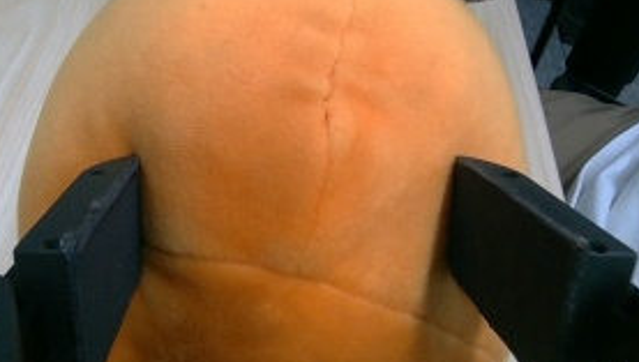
From pixel 259,130, how far is the orange plush ball @ 305,183? [millimeters] Answer: 12
What's the depth to pixel 100,183? [millimeters] Answer: 77
Please tell me whether pixel 630,234 or pixel 374,125 is farther from the camera. Answer: pixel 630,234
Find the depth of the orange plush ball @ 305,183. [millimeters] Answer: 85
Estimate the depth separation of pixel 637,21 relative to pixel 164,340. [millimeters] Answer: 366
How far from the camera would you say pixel 259,130 is? [millimeters] Answer: 84
Pixel 414,44 — depth? [millimeters] Answer: 93
